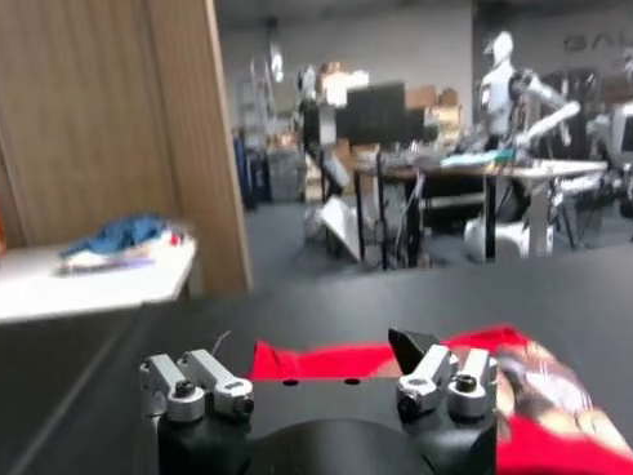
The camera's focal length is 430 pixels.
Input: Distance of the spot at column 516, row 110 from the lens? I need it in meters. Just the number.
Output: 2.81
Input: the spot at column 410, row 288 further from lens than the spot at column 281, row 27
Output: no
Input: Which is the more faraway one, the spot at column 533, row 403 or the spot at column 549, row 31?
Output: spot at column 549, row 31
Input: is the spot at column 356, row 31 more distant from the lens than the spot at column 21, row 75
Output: yes
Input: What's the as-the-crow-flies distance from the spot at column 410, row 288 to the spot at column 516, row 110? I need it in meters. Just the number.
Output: 2.63
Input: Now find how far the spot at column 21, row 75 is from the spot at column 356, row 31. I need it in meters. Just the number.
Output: 5.93
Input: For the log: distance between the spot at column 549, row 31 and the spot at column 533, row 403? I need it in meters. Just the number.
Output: 7.39
